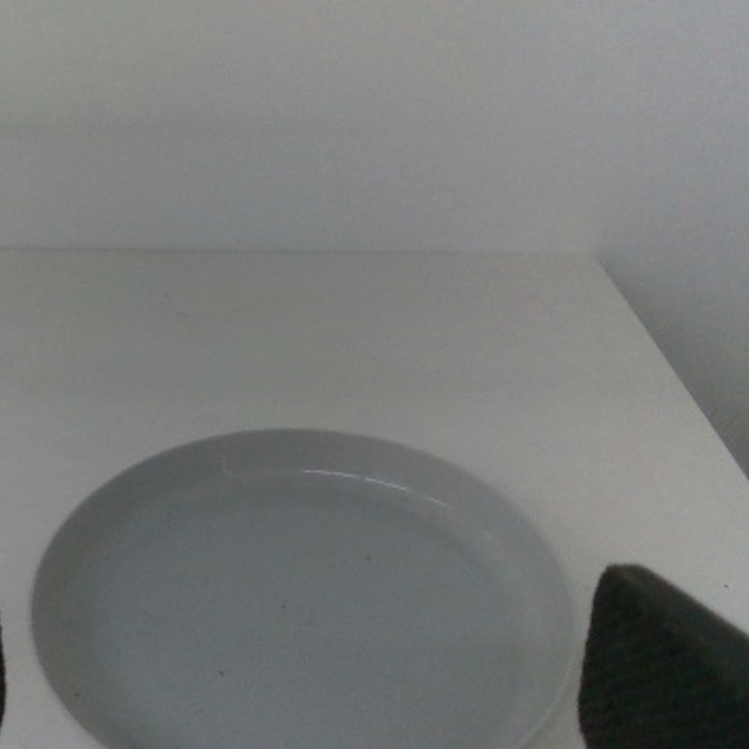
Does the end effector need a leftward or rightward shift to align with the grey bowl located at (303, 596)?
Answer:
right
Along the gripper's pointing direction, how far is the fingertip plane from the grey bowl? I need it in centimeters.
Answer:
20.5
